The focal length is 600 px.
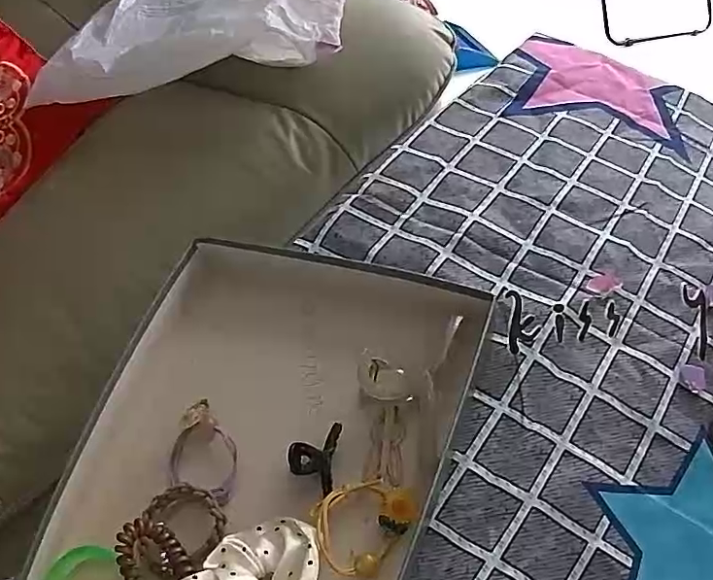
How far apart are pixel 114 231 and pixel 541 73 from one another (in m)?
0.455

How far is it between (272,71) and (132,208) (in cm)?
22.5

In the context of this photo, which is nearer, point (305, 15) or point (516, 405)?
point (516, 405)

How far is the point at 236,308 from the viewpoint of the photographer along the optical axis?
0.398m

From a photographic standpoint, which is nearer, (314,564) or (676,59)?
(314,564)

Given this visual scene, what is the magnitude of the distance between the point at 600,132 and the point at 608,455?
285 millimetres

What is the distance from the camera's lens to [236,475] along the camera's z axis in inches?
12.85

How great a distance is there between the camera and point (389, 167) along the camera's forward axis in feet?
1.490

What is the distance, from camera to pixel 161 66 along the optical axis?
0.672 meters

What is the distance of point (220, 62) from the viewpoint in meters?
0.718

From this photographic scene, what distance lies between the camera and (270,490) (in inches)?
12.53

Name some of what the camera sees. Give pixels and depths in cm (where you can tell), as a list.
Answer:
- yellow tie (364, 528)
- shallow white box (238, 290): 40.5 cm

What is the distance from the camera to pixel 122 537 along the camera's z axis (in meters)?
0.290

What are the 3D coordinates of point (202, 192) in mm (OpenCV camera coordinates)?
(-160, -107, 614)

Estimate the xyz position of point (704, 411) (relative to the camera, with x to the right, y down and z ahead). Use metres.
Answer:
(0.208, 0.062, 0.309)

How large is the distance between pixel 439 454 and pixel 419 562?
0.195 ft

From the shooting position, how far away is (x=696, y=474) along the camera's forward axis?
0.939ft

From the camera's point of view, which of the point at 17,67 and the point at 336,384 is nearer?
the point at 336,384
